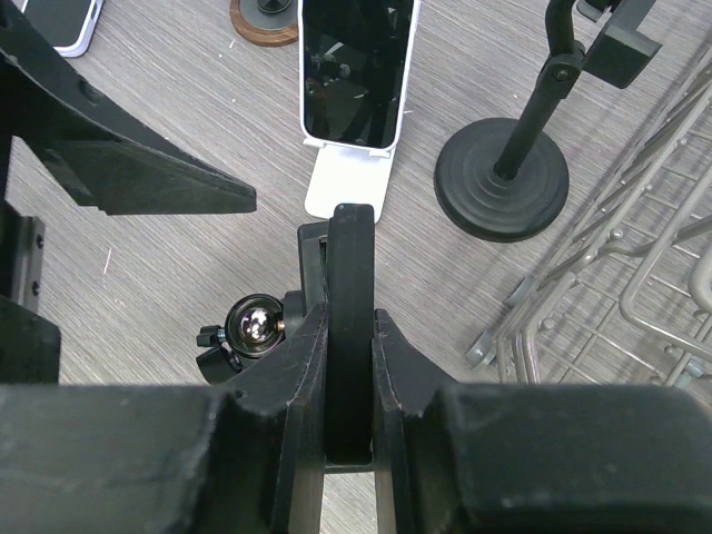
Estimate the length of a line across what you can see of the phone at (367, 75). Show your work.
Actual size ≈ 7.4 cm
Edges: (300, 75), (407, 75)
Size in pixels = 407 − 300 = 107 px
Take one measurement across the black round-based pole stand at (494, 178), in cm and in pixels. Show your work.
Actual size ≈ 10.9 cm
Edges: (440, 153), (562, 209)
Size in pixels = √((562 − 440)² + (209 − 153)²) = 134 px
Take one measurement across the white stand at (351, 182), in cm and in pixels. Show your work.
Actual size ≈ 6.5 cm
Edges: (312, 178), (386, 186)
Size in pixels = √((386 − 312)² + (186 − 178)²) = 74 px
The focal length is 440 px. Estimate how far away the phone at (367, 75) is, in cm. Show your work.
Distance from the camera = focal length × actual size / size in pixels = 440 × 7.4 / 107 = 30.4 cm
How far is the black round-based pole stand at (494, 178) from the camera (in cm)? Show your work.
Distance from the camera = focal length × actual size / size in pixels = 440 × 10.9 / 134 = 35.8 cm
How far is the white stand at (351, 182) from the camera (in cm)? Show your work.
Distance from the camera = focal length × actual size / size in pixels = 440 × 6.5 / 74 = 38.6 cm
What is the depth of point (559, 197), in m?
0.351
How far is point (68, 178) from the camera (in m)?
0.166
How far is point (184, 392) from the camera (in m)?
0.034
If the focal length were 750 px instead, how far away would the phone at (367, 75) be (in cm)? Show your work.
Distance from the camera = focal length × actual size / size in pixels = 750 × 7.4 / 107 = 51.9 cm
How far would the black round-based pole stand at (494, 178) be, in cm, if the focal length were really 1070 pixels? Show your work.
Distance from the camera = focal length × actual size / size in pixels = 1070 × 10.9 / 134 = 87.0 cm
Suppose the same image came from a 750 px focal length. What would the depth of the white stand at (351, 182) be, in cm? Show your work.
Distance from the camera = focal length × actual size / size in pixels = 750 × 6.5 / 74 = 65.9 cm
